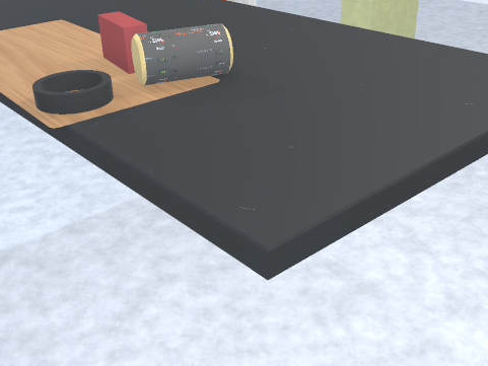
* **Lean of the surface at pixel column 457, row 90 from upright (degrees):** 90 degrees
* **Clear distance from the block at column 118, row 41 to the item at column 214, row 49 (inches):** 0.8 inches
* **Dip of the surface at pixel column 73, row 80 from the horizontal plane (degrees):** 90 degrees
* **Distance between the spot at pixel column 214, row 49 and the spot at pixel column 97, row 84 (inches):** 6.1 inches
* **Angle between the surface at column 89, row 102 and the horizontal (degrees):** 90 degrees
